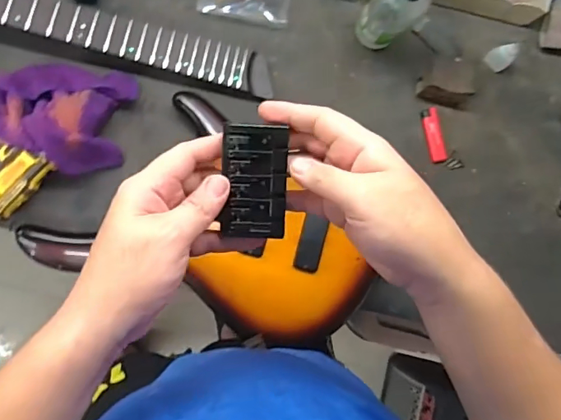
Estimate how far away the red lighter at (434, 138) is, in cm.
72.9
